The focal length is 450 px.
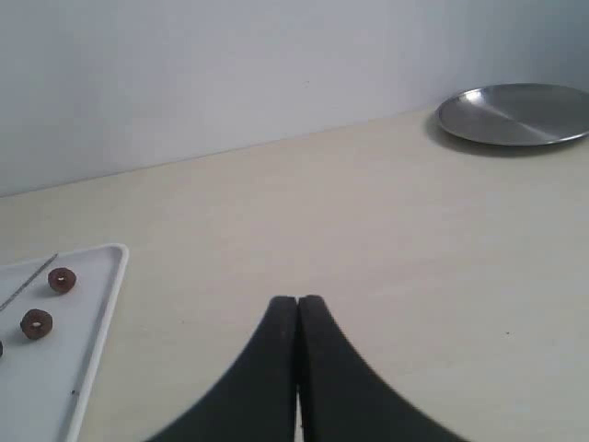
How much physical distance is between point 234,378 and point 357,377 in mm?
21

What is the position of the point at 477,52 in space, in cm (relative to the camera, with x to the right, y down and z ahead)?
(26.2, -21.3, 65.2)

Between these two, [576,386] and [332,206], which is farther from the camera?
[332,206]

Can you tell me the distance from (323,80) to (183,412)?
1.553ft

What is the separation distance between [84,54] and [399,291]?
0.492 m

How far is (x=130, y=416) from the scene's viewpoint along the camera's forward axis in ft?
1.046

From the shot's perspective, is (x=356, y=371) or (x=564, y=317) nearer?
(x=356, y=371)

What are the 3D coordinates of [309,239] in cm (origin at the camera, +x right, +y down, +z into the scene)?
(1.7, 3.9, 46.5)

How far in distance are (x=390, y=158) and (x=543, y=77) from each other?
0.299 metres

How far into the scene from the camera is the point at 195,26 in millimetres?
585

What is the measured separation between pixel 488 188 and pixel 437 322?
20.8 cm

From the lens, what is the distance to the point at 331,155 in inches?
24.48

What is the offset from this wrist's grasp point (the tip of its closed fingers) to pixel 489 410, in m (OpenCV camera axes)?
(0.121, 0.096, 0.167)

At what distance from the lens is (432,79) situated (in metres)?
0.667

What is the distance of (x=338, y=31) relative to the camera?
61.0cm

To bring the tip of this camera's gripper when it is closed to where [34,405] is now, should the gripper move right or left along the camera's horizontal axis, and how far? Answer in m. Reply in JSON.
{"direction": "left", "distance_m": 0.193}

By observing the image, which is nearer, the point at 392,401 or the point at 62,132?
the point at 392,401

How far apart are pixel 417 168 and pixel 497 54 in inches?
9.56

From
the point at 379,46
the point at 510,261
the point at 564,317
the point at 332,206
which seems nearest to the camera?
the point at 564,317

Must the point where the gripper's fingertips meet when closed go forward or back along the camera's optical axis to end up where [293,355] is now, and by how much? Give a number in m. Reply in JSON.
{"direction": "back", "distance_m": 0.030}

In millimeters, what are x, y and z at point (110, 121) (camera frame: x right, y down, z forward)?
(-257, -114, 643)

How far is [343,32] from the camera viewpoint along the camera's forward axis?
0.612 m

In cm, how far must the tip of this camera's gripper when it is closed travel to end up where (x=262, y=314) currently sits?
27.3

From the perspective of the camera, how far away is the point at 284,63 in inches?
24.59

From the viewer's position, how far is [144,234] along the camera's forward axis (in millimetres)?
521

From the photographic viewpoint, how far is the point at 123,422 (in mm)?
316

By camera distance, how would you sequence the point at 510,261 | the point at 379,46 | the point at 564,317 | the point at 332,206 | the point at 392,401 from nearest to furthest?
the point at 392,401 < the point at 564,317 < the point at 510,261 < the point at 332,206 < the point at 379,46
